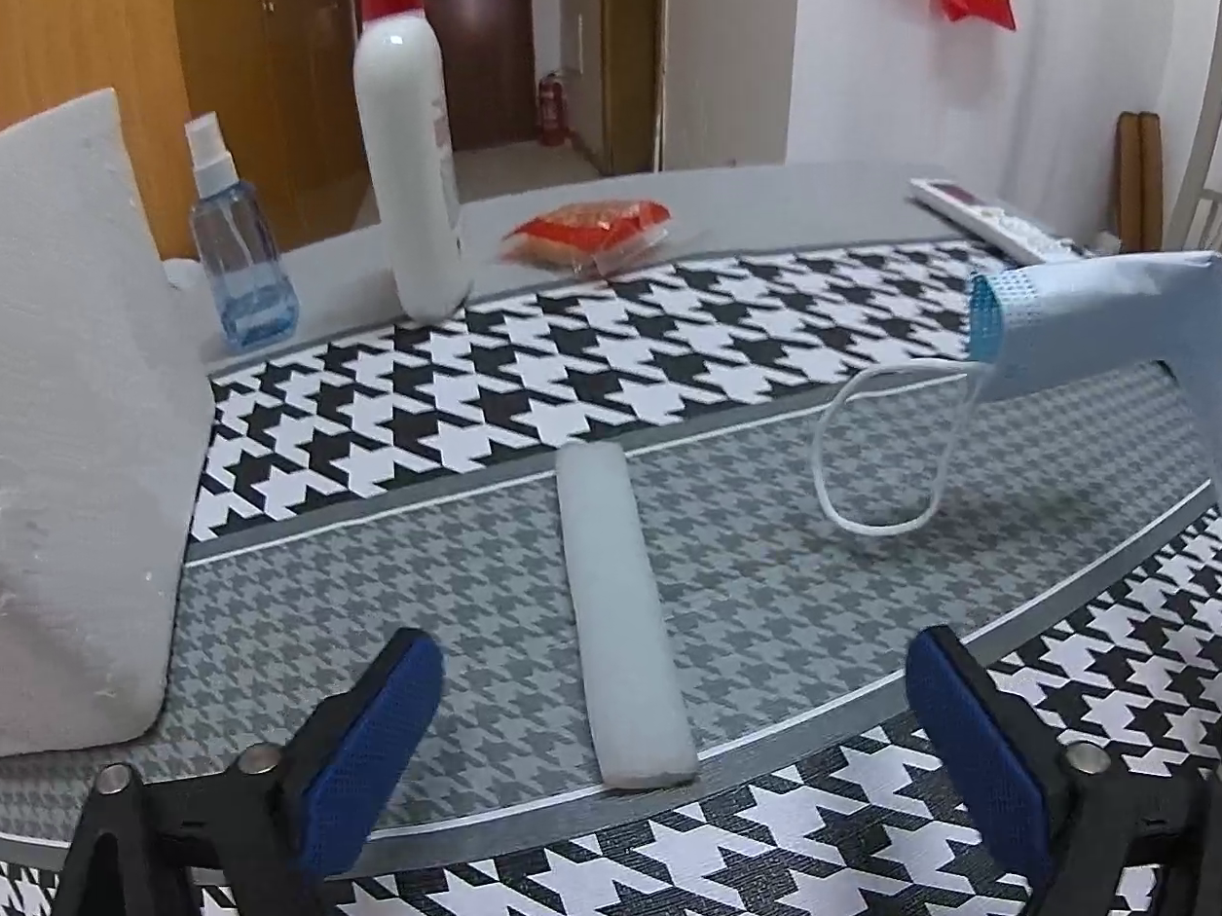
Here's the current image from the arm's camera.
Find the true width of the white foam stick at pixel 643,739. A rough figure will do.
2 centimetres.
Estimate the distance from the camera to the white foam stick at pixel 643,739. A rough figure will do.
12 centimetres.
